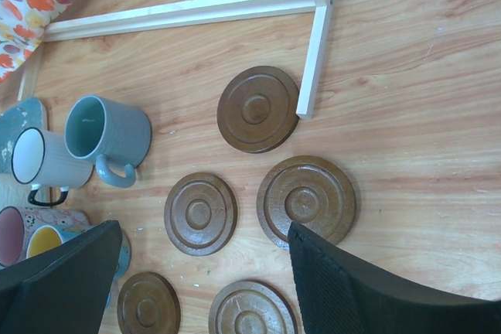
Sharing only one half of the picture, left or right, which half would mostly leave out the grey-blue cup @ (109, 126)?
Right.
If a marble started at the pink cup @ (20, 219) and rolled straight toward the left edge of the photo, would it cross the photo's centre line?
No.
Suppose the grey-blue cup @ (109, 126) was accidentally set down in the pink cup @ (20, 219)'s spot. To return it, should it go left or right in this view?
Right.
